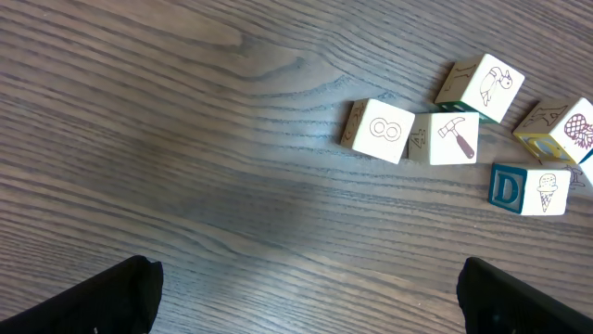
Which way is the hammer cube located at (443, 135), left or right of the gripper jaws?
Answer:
right
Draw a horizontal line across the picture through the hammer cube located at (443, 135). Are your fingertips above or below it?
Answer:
below
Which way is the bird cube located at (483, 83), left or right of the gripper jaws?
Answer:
right
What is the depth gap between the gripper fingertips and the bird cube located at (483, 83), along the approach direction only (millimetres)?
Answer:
105
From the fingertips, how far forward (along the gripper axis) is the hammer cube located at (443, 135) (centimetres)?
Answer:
9.3
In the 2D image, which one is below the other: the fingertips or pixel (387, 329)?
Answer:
pixel (387, 329)
